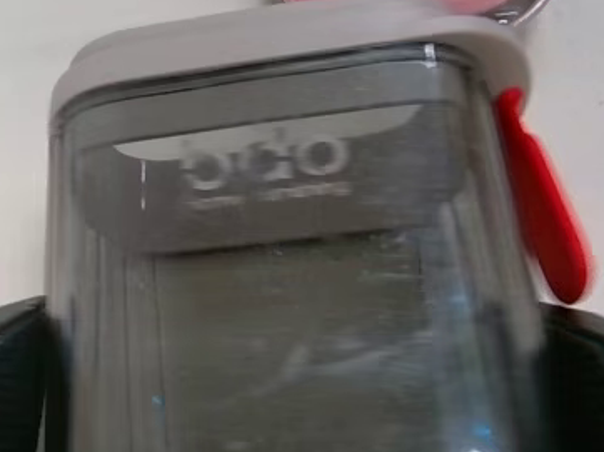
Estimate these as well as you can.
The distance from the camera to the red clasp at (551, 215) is 0.094 m.
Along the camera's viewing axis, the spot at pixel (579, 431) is 0.081 m out.
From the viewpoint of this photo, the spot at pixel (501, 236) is 0.088 m away.
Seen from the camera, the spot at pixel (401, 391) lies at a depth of 0.080 m.
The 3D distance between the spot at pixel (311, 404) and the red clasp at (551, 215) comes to 0.042 m.
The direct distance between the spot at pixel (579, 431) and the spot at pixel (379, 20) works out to 0.059 m.
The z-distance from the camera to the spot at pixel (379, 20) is 0.095 m.
